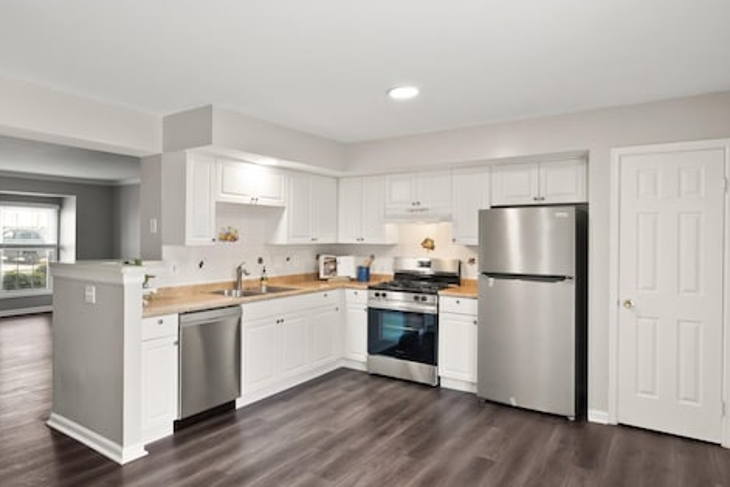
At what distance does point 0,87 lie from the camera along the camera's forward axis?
282cm

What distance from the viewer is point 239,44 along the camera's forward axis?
2.44 meters

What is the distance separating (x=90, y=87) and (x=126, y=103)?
15.9 inches

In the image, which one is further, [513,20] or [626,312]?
[626,312]

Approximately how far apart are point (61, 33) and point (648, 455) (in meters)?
4.28

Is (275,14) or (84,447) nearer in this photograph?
(275,14)

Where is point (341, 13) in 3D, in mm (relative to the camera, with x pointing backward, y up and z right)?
(-2110, 1034, -109)

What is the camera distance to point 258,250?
497cm

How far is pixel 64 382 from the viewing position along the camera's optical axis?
3400 mm

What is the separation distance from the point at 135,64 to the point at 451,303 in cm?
322

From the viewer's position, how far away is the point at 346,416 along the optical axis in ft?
12.4

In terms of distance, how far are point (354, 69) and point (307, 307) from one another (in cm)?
248

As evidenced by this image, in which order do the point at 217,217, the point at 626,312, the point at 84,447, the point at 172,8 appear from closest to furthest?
the point at 172,8 → the point at 84,447 → the point at 626,312 → the point at 217,217

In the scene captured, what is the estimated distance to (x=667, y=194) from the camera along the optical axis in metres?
3.57

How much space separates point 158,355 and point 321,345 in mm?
1855

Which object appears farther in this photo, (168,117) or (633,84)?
(168,117)

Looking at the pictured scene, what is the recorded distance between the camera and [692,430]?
3534 mm

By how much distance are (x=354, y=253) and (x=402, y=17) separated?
150 inches

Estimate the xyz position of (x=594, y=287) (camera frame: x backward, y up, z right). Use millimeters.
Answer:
(-3817, -341, 1772)

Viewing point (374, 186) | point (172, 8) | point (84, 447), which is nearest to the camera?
point (172, 8)

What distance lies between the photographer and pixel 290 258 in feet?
17.7

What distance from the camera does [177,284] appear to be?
4129mm

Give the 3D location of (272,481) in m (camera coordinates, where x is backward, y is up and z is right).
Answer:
(-2.75, -1.38, -0.55)
